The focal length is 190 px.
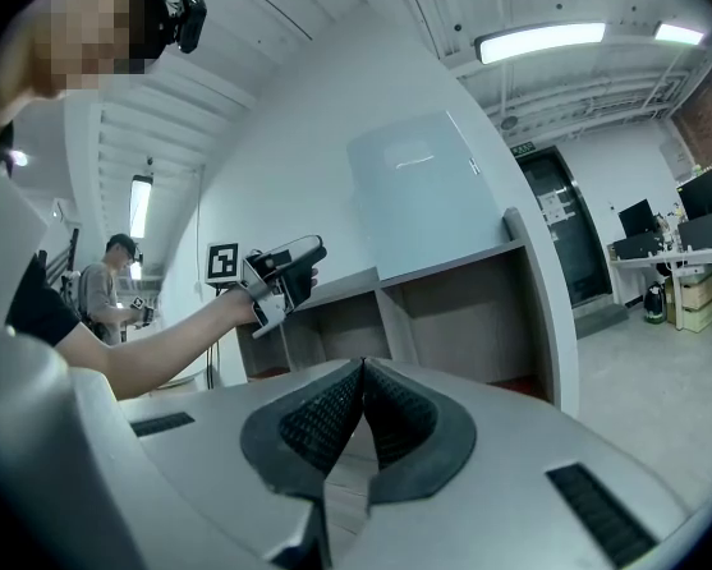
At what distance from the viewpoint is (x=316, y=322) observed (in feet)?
1.98

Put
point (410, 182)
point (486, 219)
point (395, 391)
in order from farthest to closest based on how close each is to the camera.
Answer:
point (410, 182), point (486, 219), point (395, 391)

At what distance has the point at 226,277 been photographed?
256 millimetres

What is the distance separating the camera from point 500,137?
301mm

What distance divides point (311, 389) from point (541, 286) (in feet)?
1.01

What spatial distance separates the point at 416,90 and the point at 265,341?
1035 millimetres

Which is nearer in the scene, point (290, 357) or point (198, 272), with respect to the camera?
point (290, 357)

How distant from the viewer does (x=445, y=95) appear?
350mm

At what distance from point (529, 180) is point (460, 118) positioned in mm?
3063

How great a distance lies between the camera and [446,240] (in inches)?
12.08

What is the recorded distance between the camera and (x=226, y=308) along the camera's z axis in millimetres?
286

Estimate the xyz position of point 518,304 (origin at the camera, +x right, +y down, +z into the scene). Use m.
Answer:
(0.326, 0.047, 0.318)

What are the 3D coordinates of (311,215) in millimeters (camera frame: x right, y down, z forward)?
(-153, -233, 618)

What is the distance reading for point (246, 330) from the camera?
0.70 metres

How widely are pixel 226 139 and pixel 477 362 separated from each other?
2063 mm

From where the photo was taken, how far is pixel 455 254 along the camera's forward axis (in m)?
0.30

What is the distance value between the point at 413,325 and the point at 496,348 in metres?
0.19

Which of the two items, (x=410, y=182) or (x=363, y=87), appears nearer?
(x=410, y=182)

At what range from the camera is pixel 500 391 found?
0.205 ft

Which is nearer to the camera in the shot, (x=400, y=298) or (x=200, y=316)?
(x=200, y=316)

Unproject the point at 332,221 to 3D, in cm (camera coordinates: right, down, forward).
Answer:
(-7.2, -19.3, 56.8)

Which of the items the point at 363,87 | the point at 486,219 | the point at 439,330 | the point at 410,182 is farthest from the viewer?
the point at 363,87

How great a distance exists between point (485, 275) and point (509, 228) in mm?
123
